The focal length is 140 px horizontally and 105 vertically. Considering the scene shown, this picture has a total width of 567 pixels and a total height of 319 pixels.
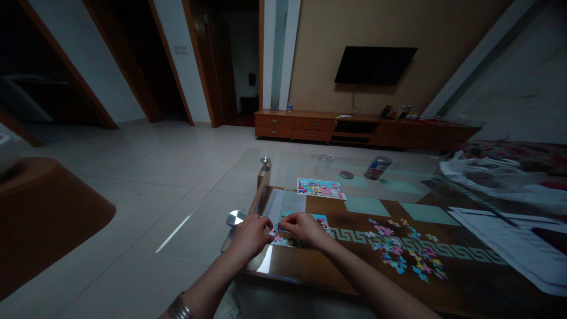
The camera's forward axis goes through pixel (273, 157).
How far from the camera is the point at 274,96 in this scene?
5.795 ft

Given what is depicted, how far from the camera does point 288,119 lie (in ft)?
5.233

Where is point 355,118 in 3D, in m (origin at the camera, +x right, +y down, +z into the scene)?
(1.013, -0.637, 1.717)

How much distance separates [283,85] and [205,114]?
128.8 cm

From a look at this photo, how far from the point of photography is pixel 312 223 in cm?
28.3

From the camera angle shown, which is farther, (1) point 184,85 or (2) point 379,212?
(1) point 184,85

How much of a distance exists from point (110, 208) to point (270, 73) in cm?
208.6

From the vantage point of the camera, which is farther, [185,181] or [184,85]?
[184,85]

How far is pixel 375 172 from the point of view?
1.752 feet

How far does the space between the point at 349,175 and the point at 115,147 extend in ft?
7.642

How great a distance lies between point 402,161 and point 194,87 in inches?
117.17

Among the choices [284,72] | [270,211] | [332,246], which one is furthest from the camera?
[284,72]

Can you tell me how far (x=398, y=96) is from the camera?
164.1 cm

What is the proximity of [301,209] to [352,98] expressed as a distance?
1845 mm

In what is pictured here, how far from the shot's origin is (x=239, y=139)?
1.932m

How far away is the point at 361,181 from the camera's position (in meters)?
0.558

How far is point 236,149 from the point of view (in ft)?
5.338

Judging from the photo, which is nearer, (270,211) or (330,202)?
(270,211)

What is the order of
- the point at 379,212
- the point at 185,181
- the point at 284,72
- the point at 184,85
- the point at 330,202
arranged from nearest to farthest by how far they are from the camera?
the point at 379,212 → the point at 330,202 → the point at 185,181 → the point at 284,72 → the point at 184,85

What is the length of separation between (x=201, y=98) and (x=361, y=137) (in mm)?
2277

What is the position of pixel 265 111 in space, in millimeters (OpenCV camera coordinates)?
(-113, -818, 1875)

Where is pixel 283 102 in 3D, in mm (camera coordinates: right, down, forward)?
(122, -938, 1784)

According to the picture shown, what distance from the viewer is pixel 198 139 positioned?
6.092ft
